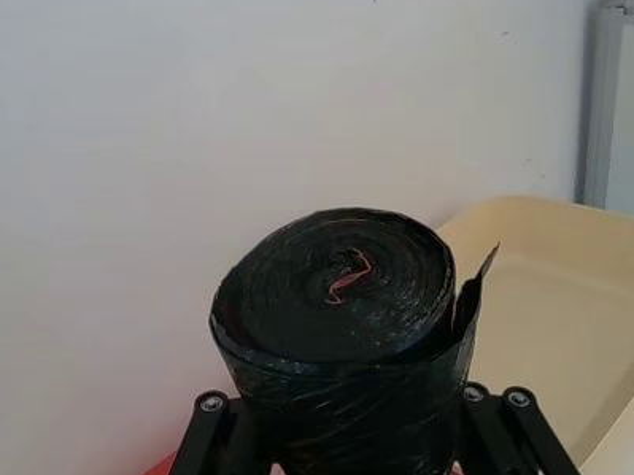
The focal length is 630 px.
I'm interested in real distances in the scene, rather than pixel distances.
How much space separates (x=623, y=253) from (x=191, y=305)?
1.402ft

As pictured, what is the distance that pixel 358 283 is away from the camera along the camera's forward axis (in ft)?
0.406

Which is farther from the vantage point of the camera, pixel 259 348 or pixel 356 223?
pixel 356 223

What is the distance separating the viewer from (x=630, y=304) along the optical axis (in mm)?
599

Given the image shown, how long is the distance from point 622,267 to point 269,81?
15.73 inches

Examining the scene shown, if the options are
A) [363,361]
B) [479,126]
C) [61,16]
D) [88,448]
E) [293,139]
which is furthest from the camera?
[479,126]

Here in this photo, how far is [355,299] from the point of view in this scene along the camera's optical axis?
0.120 metres

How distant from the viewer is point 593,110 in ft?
3.103

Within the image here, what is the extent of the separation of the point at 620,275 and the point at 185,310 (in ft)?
1.428

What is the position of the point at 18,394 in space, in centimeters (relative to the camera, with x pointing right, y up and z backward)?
(-17.7, -9.4, -37.6)

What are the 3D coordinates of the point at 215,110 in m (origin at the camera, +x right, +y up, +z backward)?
(-0.068, 0.085, -0.435)

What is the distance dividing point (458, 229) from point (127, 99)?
35.2 centimetres

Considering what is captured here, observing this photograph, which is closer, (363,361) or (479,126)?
(363,361)

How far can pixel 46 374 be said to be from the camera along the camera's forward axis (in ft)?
1.267

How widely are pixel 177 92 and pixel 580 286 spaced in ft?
1.462

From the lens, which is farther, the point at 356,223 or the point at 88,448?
the point at 88,448

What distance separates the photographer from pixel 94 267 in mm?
395

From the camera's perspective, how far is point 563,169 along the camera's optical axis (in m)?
0.925

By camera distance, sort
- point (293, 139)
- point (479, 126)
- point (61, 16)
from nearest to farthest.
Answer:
point (61, 16) → point (293, 139) → point (479, 126)

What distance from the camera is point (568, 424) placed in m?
0.479

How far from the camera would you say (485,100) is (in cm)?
69.9

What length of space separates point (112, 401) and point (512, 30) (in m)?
0.579

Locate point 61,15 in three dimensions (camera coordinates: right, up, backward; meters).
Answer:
(-0.137, 0.119, -0.352)
